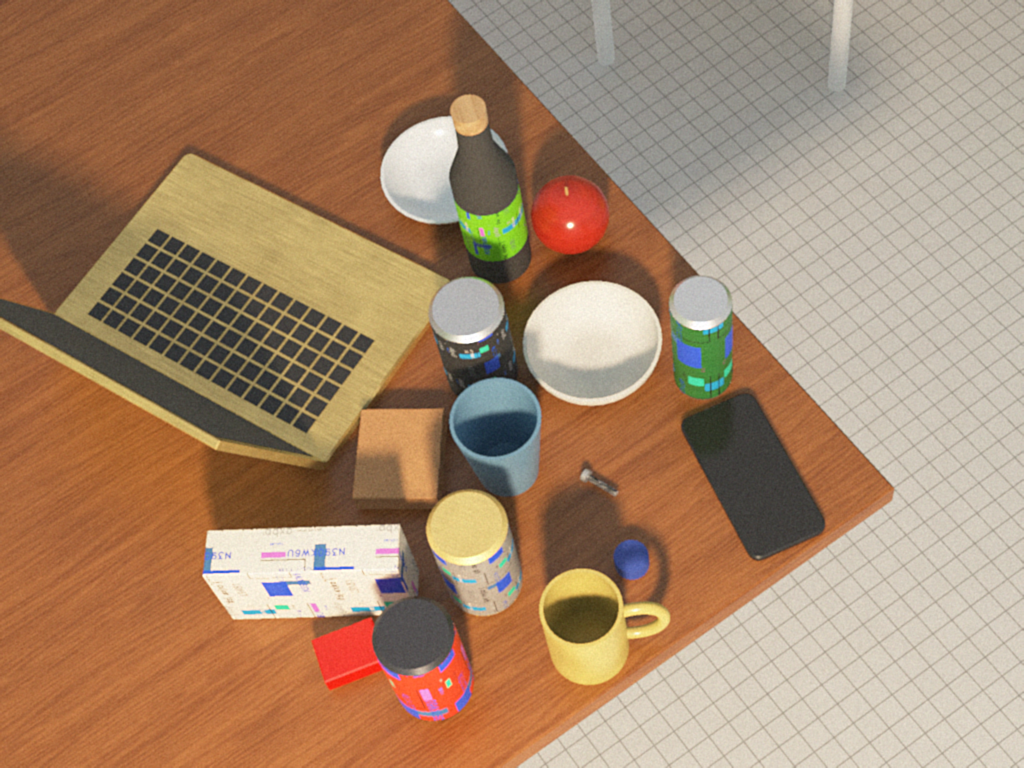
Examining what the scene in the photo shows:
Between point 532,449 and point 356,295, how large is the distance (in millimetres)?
278

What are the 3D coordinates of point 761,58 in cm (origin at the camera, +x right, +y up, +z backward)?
(40.9, 53.3, -283.6)

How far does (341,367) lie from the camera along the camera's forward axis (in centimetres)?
160.1

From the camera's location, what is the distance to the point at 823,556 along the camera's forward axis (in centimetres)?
241.2

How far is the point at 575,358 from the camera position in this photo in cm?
158.8

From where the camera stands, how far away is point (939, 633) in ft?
7.68

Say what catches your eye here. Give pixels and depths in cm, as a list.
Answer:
- bolt (597, 482): 152.1 cm

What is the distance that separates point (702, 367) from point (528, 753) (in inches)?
14.20

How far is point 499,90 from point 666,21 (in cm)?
121.6

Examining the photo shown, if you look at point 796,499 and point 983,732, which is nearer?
point 796,499

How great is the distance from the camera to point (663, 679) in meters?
2.35

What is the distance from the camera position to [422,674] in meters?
1.34

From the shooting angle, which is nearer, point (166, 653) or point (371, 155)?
point (166, 653)

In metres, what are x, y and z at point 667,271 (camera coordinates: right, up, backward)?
(0.146, 0.106, -1.626)

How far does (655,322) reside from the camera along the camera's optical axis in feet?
5.11

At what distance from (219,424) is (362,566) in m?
0.18

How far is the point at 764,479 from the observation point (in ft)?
4.94

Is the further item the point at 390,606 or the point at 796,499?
the point at 796,499
